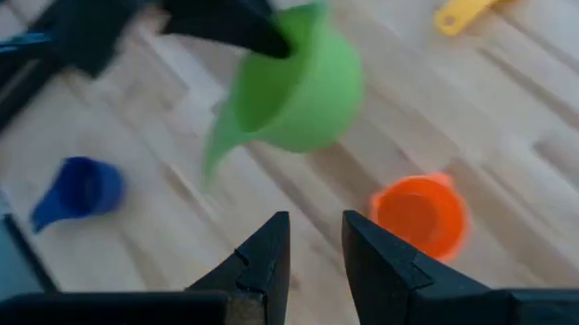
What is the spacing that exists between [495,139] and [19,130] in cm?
64.6

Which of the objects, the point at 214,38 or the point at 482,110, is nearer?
the point at 214,38

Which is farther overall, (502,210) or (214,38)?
(502,210)

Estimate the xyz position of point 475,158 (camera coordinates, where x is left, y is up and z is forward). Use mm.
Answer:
(-200, 4, 348)

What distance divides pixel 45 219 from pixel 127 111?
172 millimetres

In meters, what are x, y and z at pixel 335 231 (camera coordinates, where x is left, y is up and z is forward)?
(-0.053, -0.078, 0.368)

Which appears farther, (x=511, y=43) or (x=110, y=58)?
(x=511, y=43)

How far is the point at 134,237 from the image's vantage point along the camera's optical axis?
1.378ft

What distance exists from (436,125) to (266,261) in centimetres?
34.3

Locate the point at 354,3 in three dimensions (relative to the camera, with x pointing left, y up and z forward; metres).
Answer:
(-0.080, 0.195, 0.399)

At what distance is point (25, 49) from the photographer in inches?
16.95

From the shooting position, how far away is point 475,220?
340 mm

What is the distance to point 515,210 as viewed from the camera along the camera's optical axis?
333 mm

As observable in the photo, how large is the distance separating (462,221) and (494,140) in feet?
0.36

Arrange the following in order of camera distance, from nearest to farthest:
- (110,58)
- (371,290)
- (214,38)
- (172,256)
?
(371,290) → (110,58) → (214,38) → (172,256)

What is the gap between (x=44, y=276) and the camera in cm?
44.1

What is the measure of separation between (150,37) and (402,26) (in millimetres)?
337

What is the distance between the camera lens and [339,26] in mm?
399

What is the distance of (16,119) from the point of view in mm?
488

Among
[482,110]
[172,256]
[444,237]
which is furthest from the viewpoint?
[172,256]

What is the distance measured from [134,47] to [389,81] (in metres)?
0.35

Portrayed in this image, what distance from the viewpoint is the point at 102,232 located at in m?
0.43

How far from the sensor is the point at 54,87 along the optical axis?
0.48 m
